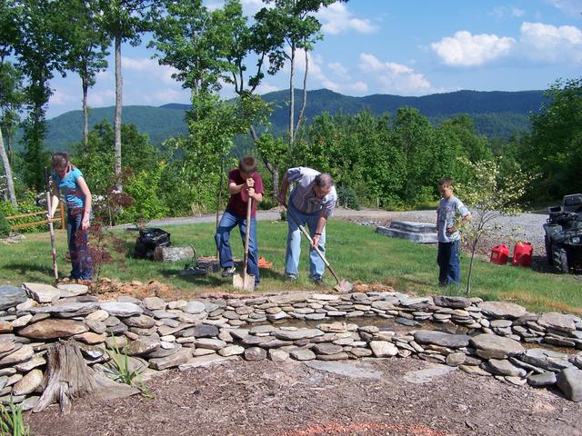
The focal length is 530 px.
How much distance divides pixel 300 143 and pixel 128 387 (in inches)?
608

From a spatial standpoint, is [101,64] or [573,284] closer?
[573,284]

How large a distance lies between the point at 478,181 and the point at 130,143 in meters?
29.6

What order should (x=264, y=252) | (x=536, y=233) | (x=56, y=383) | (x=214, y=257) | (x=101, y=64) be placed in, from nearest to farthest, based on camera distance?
(x=56, y=383)
(x=214, y=257)
(x=264, y=252)
(x=536, y=233)
(x=101, y=64)

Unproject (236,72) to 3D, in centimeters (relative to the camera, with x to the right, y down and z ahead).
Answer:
(-279, -752, 2722)

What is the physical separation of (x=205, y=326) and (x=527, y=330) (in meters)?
3.29

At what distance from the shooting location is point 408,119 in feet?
144

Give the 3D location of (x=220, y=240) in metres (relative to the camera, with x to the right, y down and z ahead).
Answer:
(-0.85, 0.27, 6.34)

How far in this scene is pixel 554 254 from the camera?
952 cm

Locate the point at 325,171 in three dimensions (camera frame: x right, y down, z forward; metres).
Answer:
(1.25, -1.71, 19.33)

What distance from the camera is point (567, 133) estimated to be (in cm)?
2820

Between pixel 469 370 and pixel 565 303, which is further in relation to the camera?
pixel 565 303

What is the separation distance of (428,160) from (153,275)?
31.2m

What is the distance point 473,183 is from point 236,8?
21705mm

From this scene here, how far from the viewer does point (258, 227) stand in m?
14.5

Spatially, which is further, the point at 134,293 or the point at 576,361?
the point at 134,293

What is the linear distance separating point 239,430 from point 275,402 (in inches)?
18.8

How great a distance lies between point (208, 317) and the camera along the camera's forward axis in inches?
213

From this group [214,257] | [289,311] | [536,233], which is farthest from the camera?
[536,233]

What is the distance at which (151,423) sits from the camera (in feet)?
12.4

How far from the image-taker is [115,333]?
484cm

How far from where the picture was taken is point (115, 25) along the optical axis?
2147 cm

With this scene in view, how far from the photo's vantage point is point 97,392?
165 inches
